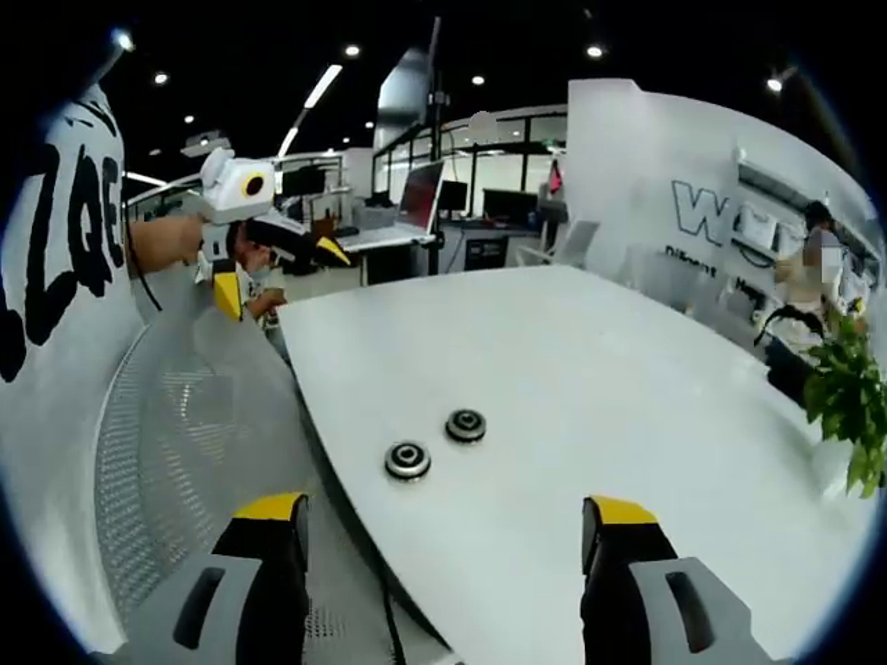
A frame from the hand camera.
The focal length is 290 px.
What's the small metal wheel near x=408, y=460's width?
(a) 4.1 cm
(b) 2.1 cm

a

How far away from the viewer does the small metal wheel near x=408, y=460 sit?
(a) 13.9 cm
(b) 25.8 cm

b

